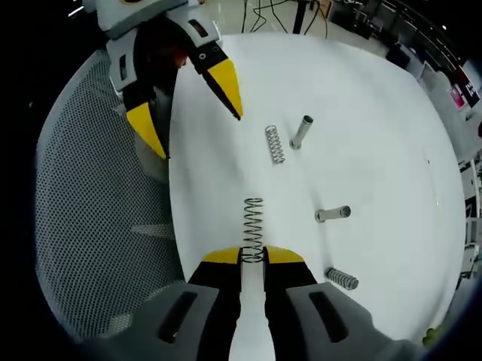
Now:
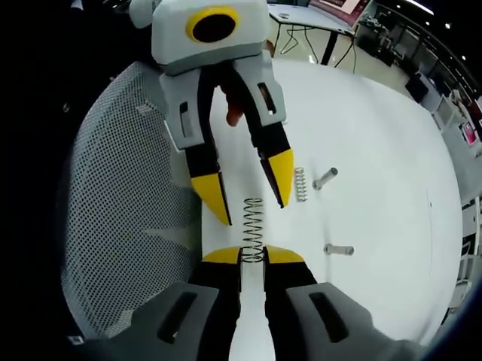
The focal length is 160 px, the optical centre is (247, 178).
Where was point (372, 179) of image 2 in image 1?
[359, 134]
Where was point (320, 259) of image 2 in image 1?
[312, 229]
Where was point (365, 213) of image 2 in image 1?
[357, 171]
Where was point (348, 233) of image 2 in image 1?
[341, 195]
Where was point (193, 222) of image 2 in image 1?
[165, 206]
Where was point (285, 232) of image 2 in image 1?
[263, 200]
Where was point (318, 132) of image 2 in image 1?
[289, 91]
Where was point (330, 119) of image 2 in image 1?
[301, 78]
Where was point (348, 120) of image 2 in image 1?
[322, 78]
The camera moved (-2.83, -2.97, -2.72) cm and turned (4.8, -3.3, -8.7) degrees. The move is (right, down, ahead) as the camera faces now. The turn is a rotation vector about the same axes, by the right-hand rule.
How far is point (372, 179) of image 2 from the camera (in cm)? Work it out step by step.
Same point in image 1: (359, 134)
Lens distortion: too large to triangulate
Estimated depth ≈ 24.0 cm
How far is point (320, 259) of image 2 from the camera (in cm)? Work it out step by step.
Same point in image 1: (312, 229)
Lens distortion: too large to triangulate
Estimated depth ≈ 19.3 cm
